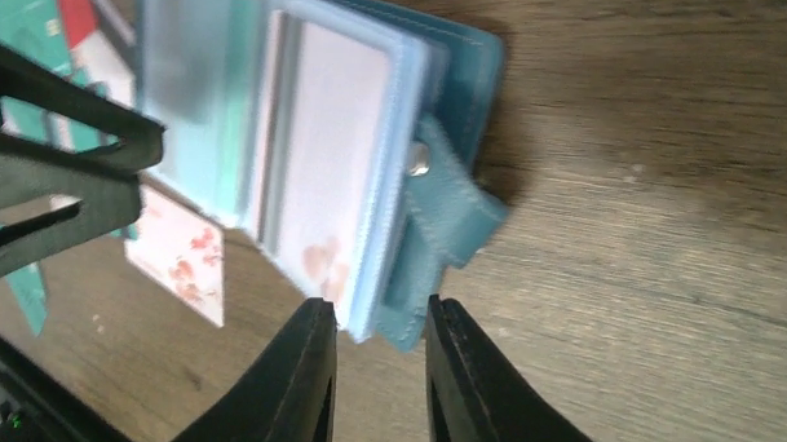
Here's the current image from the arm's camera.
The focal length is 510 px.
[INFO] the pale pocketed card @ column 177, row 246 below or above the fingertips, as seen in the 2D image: Above.
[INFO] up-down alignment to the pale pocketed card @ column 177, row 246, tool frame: Down by 3.1 inches.
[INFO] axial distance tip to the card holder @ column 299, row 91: 2.9 inches.
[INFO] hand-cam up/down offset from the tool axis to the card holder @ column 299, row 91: Up by 0.8 inches.
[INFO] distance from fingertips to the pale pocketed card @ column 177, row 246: 7.1 inches.
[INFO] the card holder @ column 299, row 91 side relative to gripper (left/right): Left.
